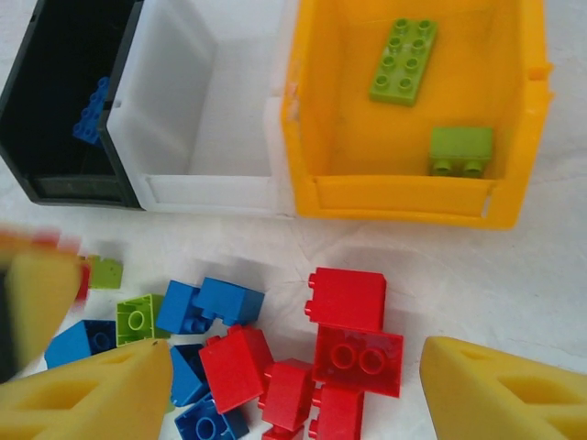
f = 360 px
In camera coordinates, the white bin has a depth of 0.296 metres.
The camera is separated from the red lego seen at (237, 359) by 0.210 metres.
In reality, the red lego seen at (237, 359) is 0.040 metres wide.
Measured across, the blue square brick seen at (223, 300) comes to 0.022 metres.
